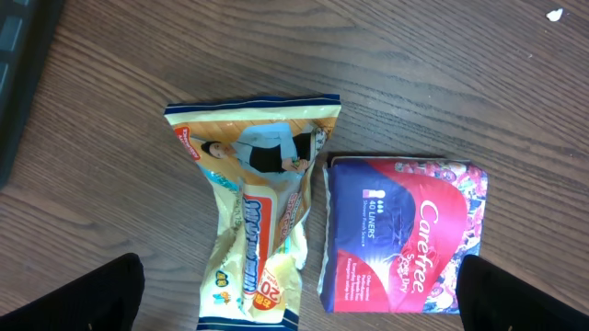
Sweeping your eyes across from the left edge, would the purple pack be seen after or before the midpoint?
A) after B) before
A
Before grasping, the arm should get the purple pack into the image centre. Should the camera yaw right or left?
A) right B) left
A
